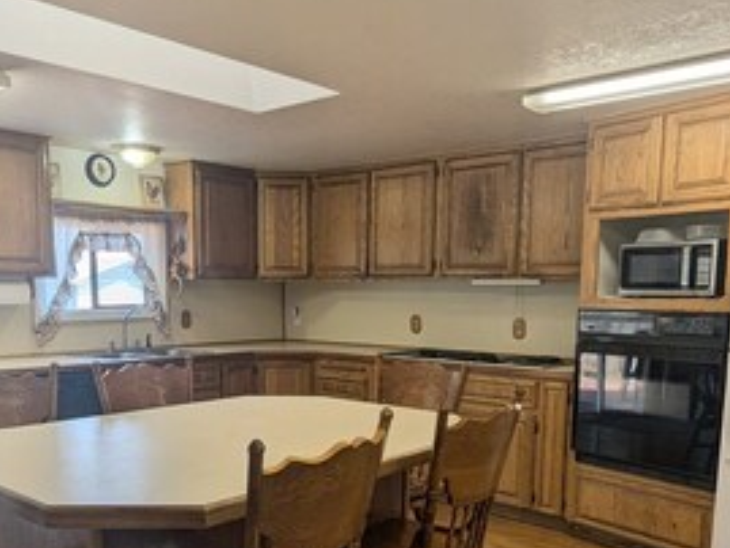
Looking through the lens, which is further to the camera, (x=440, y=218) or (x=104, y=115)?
(x=440, y=218)

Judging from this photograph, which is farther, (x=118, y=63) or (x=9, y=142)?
(x=9, y=142)

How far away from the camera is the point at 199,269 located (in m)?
5.38

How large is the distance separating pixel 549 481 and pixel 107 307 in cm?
323

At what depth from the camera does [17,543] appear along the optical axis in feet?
6.06

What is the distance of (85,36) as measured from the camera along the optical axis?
3145mm

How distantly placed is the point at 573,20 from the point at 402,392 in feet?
5.21

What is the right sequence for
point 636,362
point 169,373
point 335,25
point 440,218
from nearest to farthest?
point 335,25, point 169,373, point 636,362, point 440,218

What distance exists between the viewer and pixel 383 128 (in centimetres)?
438

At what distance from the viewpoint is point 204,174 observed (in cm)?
543

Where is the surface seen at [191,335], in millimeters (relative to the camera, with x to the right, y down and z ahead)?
(-1411, 508, 5698)

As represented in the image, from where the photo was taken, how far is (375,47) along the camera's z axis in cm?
294

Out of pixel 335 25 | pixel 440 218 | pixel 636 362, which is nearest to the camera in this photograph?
pixel 335 25

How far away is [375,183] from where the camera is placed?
18.2 ft

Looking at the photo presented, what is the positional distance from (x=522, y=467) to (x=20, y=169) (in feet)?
11.5

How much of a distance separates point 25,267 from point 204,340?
176 cm

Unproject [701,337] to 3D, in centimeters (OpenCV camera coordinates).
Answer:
(154, 33, 357)

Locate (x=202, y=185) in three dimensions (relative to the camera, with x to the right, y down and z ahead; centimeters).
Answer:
(-123, -62, 542)

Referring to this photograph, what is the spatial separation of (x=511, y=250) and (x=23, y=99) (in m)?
2.95

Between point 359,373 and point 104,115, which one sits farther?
point 359,373

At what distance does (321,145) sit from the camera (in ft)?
16.0

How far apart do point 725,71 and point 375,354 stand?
2.83 meters

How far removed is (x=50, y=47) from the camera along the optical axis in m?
2.99
